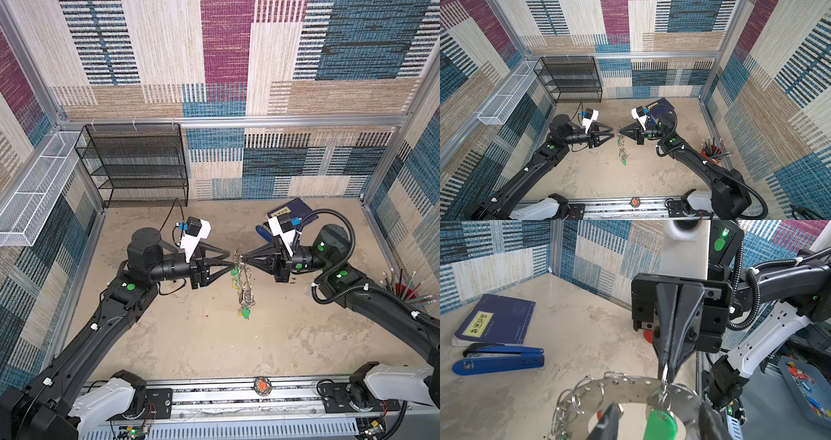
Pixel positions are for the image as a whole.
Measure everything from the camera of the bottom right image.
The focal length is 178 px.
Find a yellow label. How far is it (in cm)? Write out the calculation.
Pixel: (478, 323)
Edges: (470, 336), (487, 312)
Size in pixels = √((487 − 470)² + (336 − 312)²) = 29 px
Real size ≈ 7.8 cm
Depth = focal length × real size ÷ size in pixels = 178 × 7.8 ÷ 29 = 47.9 cm
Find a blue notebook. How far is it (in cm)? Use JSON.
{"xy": [502, 314], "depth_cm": 50.7}
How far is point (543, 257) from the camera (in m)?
0.764
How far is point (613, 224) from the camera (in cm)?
70.1
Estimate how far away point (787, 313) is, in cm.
39.8
